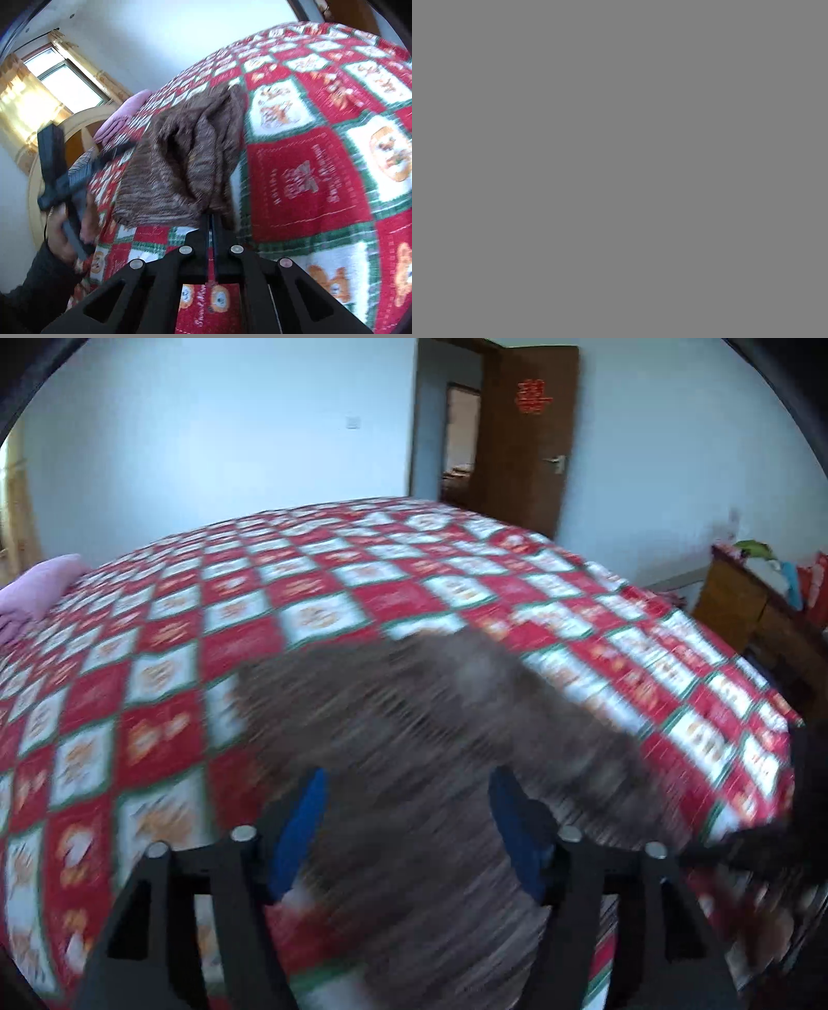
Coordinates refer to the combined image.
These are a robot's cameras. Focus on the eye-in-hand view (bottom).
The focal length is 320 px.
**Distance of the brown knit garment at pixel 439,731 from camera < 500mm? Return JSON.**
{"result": true}

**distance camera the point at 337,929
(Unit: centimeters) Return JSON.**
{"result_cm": 12.8}

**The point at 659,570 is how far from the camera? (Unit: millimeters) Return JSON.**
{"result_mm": 1399}

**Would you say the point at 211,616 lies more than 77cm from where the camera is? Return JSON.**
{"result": false}

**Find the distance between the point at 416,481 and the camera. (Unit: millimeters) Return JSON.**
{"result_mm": 3306}

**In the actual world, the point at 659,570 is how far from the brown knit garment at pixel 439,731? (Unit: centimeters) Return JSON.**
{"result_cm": 211.8}

